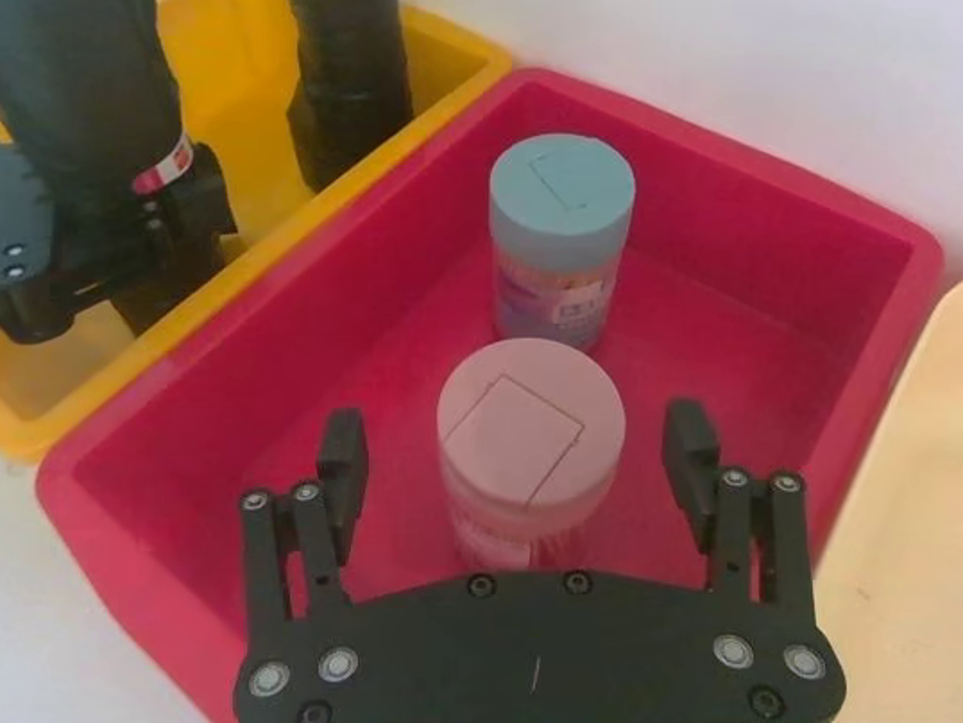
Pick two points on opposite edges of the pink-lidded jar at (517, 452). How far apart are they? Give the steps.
Real span: about 4.5 cm
Edge pixels: (439, 452), (622, 452)
Span in the image = 622 - 439 = 183 px
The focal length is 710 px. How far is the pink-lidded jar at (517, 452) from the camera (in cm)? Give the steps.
Distance = focal length * real span / span in the image = 710 * 4.5 / 183 = 17.5 cm
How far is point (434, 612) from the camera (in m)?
0.11
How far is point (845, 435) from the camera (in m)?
0.19
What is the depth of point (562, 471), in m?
0.17
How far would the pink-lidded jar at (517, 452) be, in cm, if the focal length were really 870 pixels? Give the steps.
Distance = focal length * real span / span in the image = 870 * 4.5 / 183 = 21.4 cm
